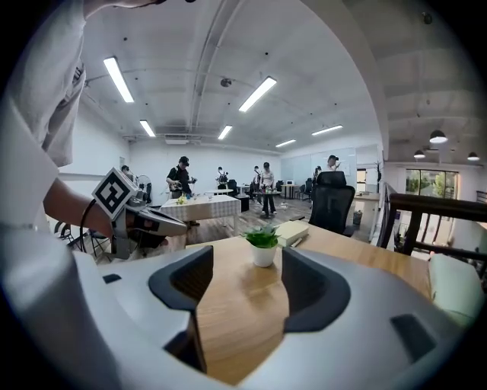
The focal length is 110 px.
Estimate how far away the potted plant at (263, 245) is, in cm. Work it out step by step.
Real span ≈ 9.3 cm
Edge pixels: (252, 250), (277, 240)
Apparent span = √((277 − 252)² + (250 − 240)²) = 27 px
Depth = focal length × real span / apparent span = 110 × 9.3 / 27 = 37.9 cm
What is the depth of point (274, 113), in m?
3.969
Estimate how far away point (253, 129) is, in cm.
531.7
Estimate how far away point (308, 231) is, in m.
0.644
